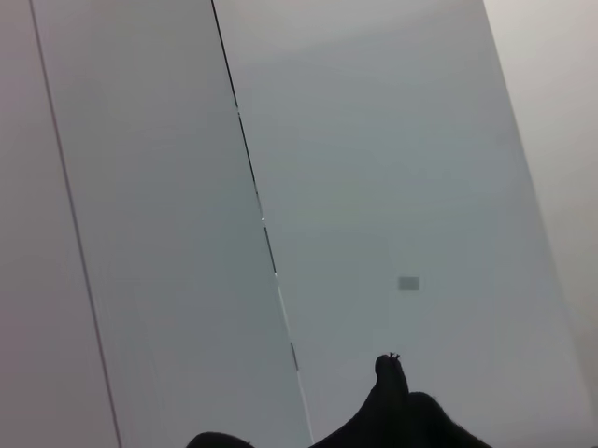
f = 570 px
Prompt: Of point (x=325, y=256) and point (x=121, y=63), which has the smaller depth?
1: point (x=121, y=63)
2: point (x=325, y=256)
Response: 1

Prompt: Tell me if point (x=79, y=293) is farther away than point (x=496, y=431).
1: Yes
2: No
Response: 2

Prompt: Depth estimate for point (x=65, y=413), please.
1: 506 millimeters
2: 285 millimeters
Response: 1

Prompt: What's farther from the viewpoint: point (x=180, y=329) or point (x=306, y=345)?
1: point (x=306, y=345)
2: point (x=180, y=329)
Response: 1

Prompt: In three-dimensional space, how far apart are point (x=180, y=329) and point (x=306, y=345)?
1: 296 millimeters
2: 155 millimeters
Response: 1

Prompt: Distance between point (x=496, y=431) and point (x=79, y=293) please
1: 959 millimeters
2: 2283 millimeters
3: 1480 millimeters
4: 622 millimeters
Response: 4

